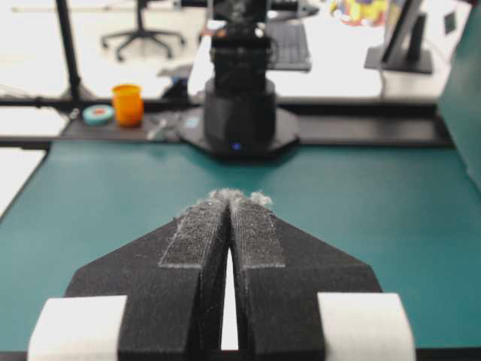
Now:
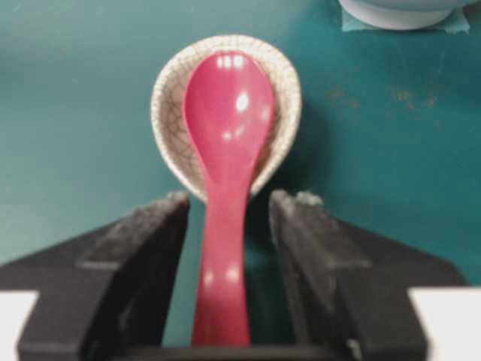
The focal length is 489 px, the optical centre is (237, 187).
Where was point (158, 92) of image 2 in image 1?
out of view
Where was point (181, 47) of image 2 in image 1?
out of view
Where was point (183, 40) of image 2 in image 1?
out of view
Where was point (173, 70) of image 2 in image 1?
out of view
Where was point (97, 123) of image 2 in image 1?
out of view
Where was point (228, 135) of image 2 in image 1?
out of view
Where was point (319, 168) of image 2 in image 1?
out of view
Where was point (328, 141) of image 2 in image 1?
out of view
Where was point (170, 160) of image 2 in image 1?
out of view
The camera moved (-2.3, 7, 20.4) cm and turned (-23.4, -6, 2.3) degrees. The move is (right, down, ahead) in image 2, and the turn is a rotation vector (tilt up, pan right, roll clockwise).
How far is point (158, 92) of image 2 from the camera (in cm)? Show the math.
In image 1: out of view, so can't triangulate
Estimated depth ≈ 20.1 cm
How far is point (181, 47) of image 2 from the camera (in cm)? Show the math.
In image 1: out of view, so can't triangulate
Estimated depth ≈ 25.7 cm
